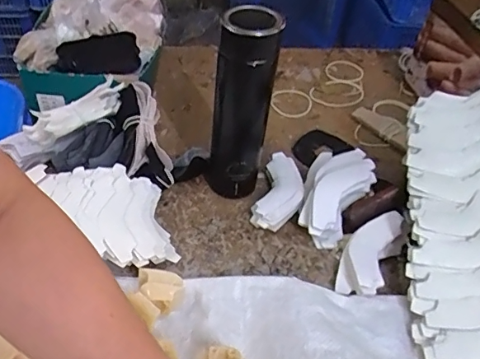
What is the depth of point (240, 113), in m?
0.521
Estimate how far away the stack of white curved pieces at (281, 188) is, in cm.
59.9
